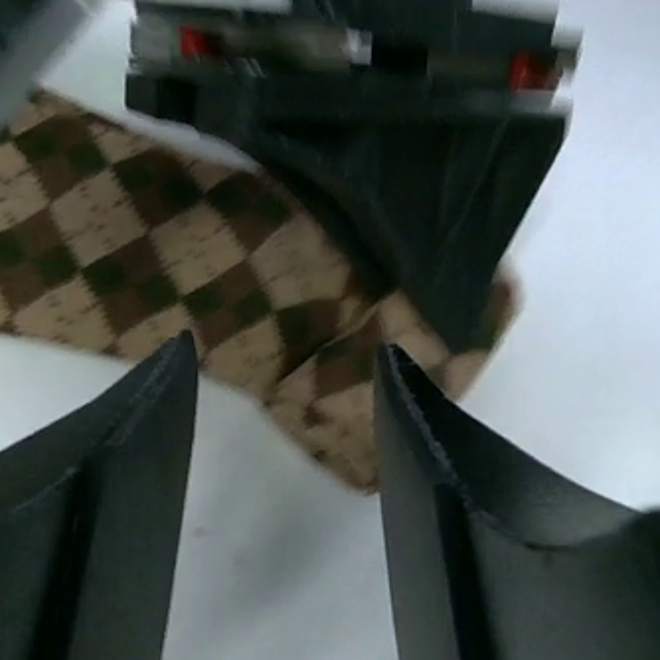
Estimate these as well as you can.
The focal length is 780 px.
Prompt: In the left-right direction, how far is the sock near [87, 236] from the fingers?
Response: left by 6.7 centimeters

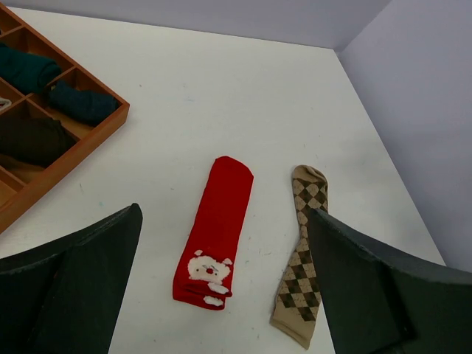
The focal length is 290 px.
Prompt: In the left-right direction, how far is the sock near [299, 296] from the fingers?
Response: right by 10.9 centimeters

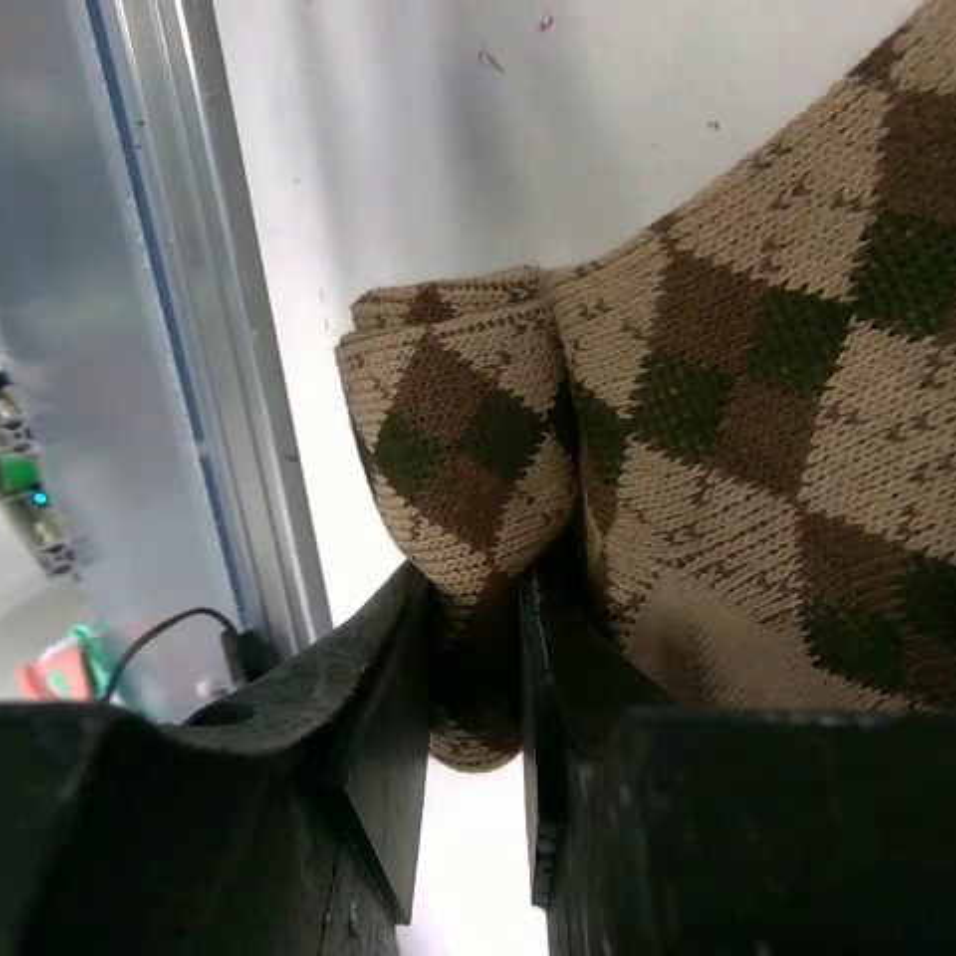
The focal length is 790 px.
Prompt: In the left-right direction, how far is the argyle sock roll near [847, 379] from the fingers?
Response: right by 4.4 centimeters

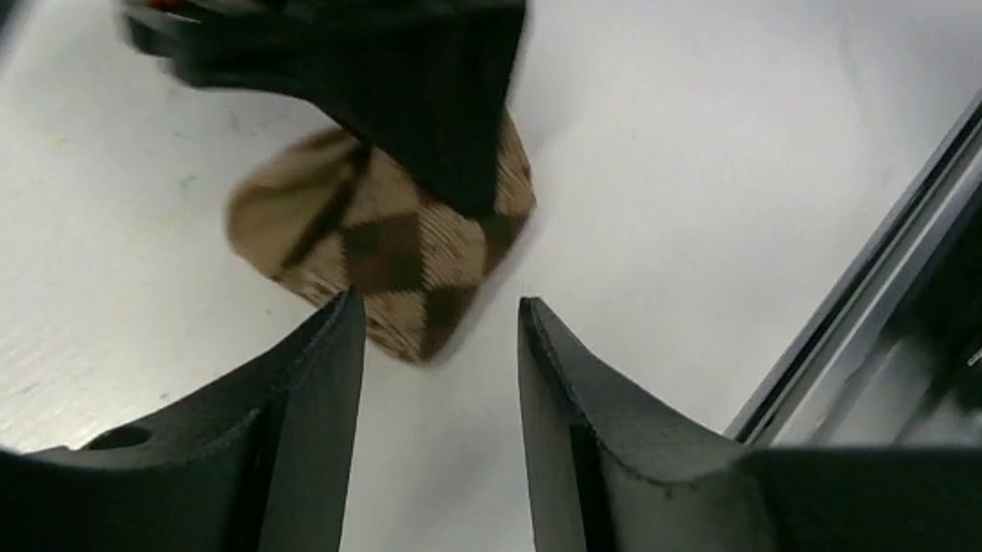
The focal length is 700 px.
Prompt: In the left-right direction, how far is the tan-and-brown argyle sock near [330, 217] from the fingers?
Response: left by 4.2 centimeters

